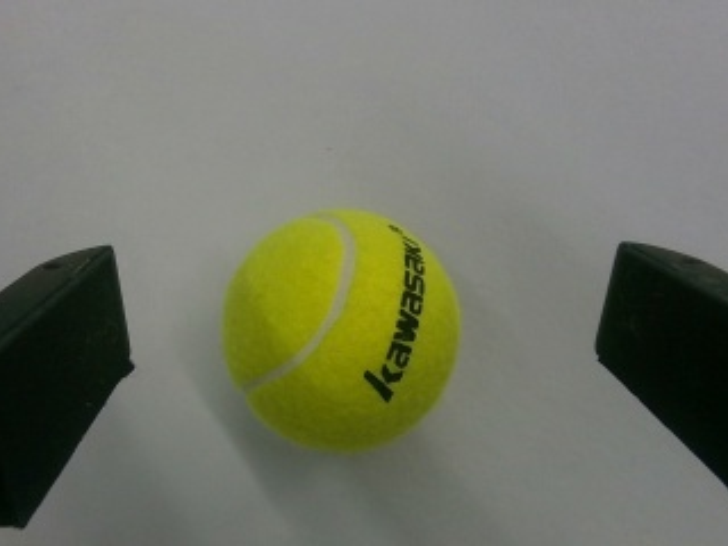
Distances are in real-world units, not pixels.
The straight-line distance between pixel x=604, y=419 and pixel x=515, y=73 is 0.152 m.
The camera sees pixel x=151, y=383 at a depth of 0.158 m.
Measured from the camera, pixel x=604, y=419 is 0.176 m away.
